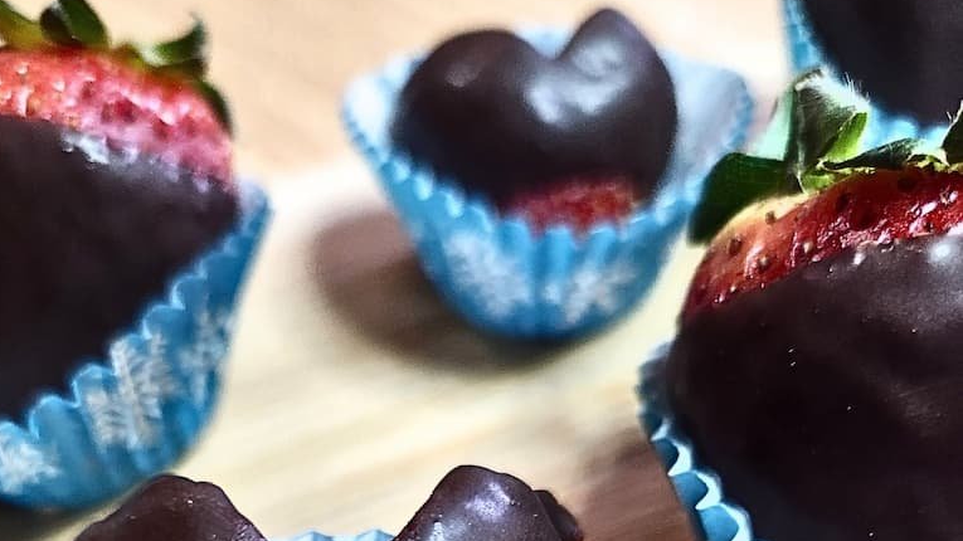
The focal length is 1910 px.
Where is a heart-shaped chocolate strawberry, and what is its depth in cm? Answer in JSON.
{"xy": [540, 111], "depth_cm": 21.0}
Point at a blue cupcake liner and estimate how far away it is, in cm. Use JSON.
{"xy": [554, 256], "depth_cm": 21.0}
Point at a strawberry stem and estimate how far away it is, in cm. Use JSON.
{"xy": [88, 37], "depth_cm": 19.3}
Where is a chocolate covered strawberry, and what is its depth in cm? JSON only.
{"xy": [44, 200], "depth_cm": 18.8}
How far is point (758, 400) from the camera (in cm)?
16.6
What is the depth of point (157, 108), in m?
0.20
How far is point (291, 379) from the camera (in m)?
0.22
